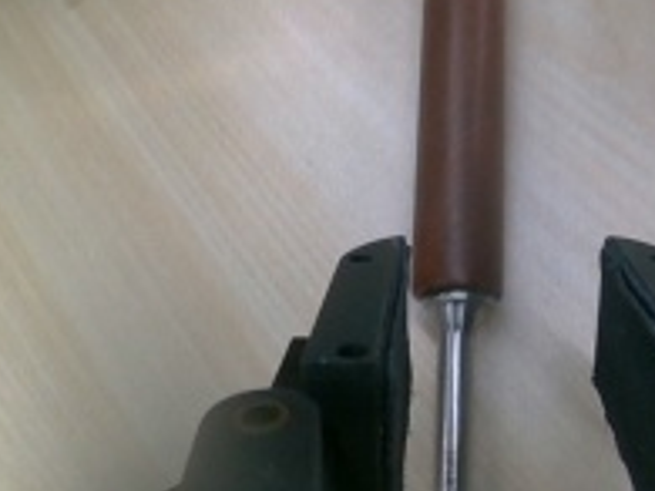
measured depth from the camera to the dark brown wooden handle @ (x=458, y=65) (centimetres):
14
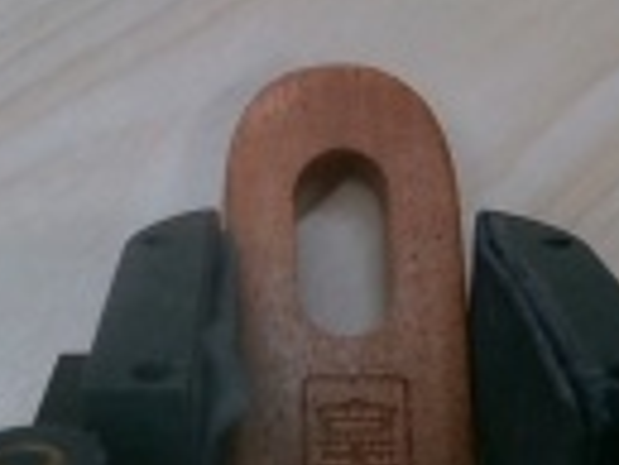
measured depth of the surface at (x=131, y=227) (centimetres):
12
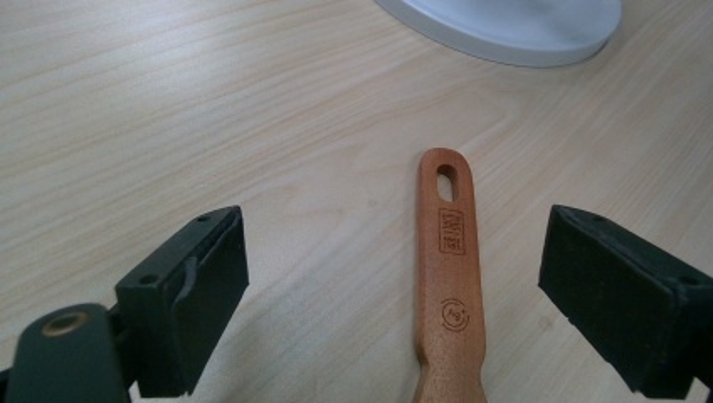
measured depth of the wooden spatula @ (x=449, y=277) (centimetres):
14
